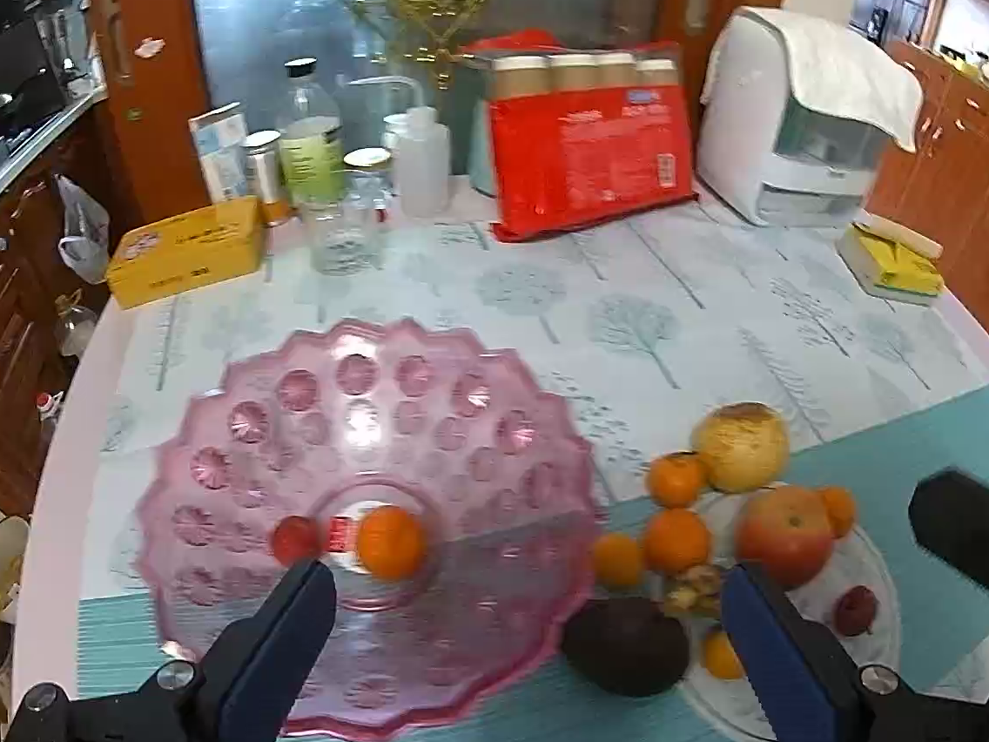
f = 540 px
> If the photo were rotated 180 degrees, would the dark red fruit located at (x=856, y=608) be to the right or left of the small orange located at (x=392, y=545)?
left
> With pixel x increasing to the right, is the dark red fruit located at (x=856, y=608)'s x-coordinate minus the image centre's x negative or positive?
positive
